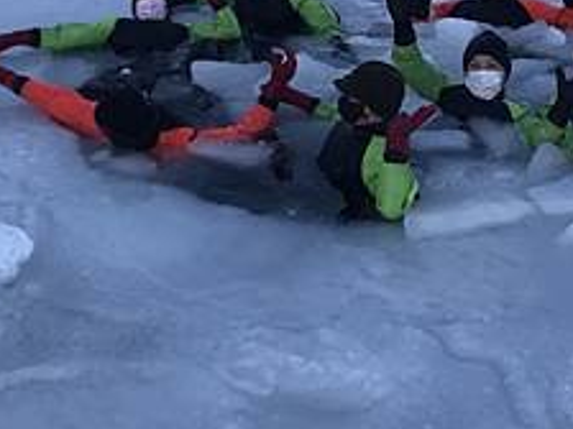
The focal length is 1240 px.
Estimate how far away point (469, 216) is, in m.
3.824
